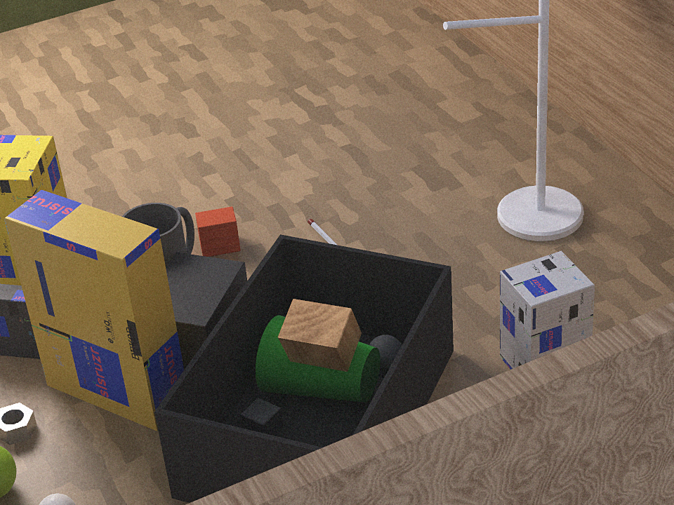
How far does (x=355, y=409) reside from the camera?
153.3cm

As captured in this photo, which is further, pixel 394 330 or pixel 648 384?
pixel 394 330

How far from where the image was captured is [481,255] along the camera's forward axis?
173.7 cm

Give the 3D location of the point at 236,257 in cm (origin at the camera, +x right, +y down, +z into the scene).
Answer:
(-12.4, 0.6, 177.0)

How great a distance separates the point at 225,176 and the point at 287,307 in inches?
13.14

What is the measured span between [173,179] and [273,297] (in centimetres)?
38.4

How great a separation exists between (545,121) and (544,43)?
0.349 feet

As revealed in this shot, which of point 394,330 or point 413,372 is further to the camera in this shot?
point 394,330

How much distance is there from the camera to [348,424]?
1515mm

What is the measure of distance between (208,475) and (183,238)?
0.350 m

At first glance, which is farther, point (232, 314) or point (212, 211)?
point (212, 211)

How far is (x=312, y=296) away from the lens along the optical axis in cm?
162.6

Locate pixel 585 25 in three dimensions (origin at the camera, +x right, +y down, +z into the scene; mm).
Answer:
(323, -295, 1860)

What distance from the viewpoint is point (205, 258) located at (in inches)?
64.24

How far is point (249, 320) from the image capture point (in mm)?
1544

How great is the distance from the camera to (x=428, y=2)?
2248 millimetres

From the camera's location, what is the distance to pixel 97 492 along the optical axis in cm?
146.6
